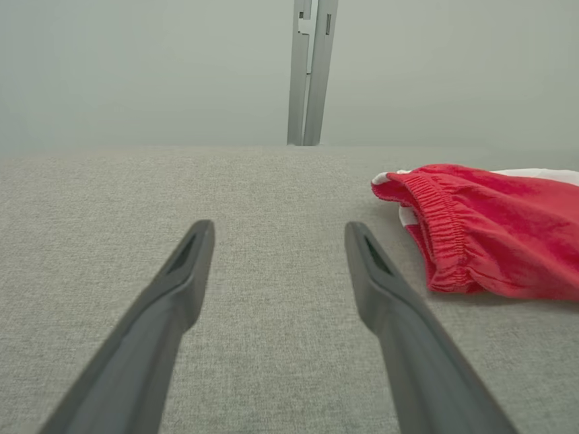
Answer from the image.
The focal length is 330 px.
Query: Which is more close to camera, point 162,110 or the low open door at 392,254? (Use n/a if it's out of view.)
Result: n/a
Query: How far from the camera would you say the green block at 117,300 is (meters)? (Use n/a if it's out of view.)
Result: n/a
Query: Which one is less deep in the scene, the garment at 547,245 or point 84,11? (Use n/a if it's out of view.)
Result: garment at 547,245
